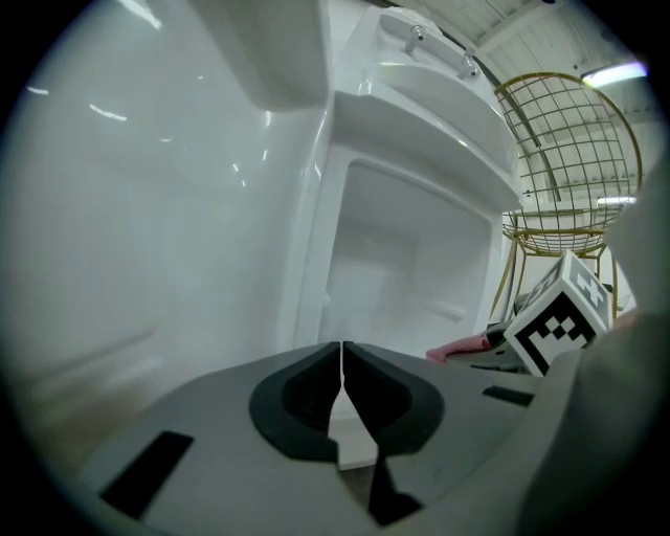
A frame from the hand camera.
Q: depth from camera for the cloth @ x=458, y=348
A rough figure will do.
A: approximately 164 millimeters
Q: what is distance of pixel x=421, y=338 to the camera
A rough figure will do.
A: approximately 284 millimeters
Q: how about pixel x=395, y=136, is it farther than 300 millimeters from the camera
Return a boolean.
A: false
